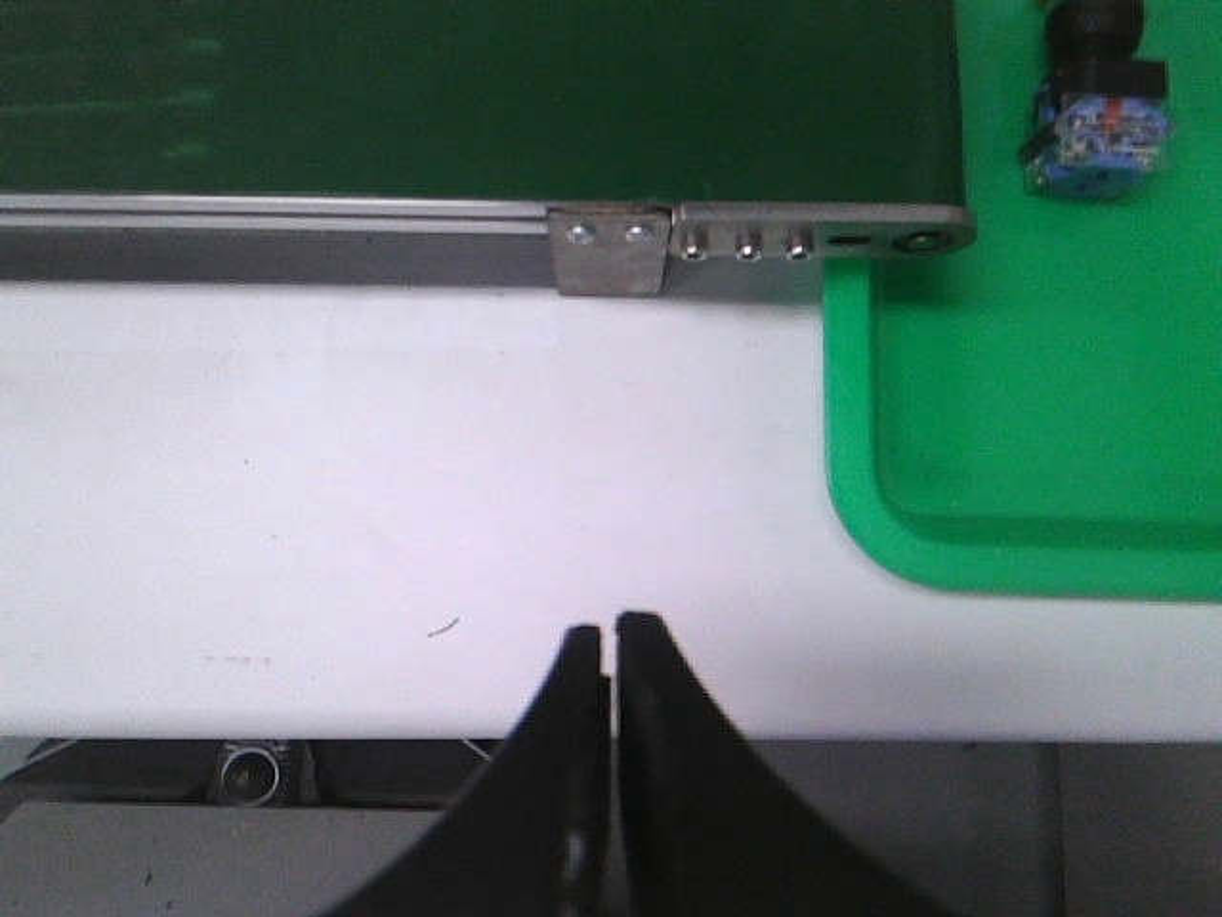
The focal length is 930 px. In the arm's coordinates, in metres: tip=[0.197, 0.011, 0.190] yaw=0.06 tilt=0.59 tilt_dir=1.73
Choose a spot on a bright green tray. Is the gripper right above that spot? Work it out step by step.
Bright green tray: at (1032, 440)
Spot straight below the gripper: (661, 670)
Gap right in the image ≈ 0.121 m
Gap up in the image ≈ 0.069 m
Image right, in the arm's axes = (cos(yaw), sin(yaw)) = (cos(0.06), sin(0.06)) = (0.998, 0.060)
Image up, in the arm's axes = (-sin(yaw), cos(yaw)) = (-0.060, 0.998)
Move = gap right × image right + gap up × image up = 0.121 × (0.998, 0.060) + 0.069 × (-0.060, 0.998) = (0.117, 0.076) m
Target = tip + move = (0.197, 0.011) + (0.117, 0.076) = (0.314, 0.087) m
Distance to move = √(0.117² + 0.076²) = 0.140 m
Lined up (within 0.02 m)? 0.140 ≥ 0.02, so no
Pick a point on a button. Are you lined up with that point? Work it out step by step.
Button: at (1091, 119)
Spot straight below the gripper: (661, 670)
Gap right in the image ≈ 0.139 m
Gap up in the image ≈ 0.161 m
Image right, in the arm's axes = (cos(yaw), sin(yaw)) = (cos(0.06), sin(0.06)) = (0.998, 0.060)
Image up, in the arm's axes = (-sin(yaw), cos(yaw)) = (-0.060, 0.998)
Move = gap right × image right + gap up × image up = 0.139 × (0.998, 0.060) + 0.161 × (-0.060, 0.998) = (0.129, 0.169) m
Target = tip + move = (0.197, 0.011) + (0.129, 0.169) = (0.326, 0.180) m
Distance to move = √(0.129² + 0.169²) = 0.213 m
Lined up (within 0.02 m)? 0.213 ≥ 0.02, so no
